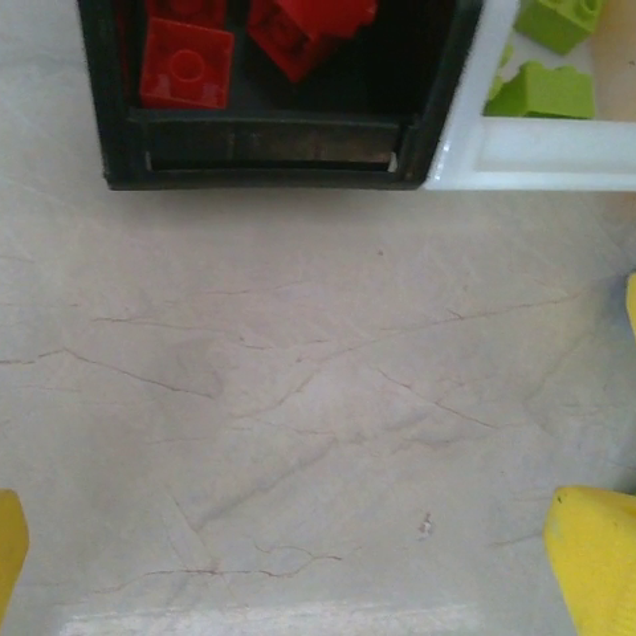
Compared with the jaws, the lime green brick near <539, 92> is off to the right.
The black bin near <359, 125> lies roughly 0.140 meters from the fingertips.
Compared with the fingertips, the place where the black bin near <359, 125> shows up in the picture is higher.
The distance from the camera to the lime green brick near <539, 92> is 0.210 meters.
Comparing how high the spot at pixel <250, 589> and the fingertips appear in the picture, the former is lower.
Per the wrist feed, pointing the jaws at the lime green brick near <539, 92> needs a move up.
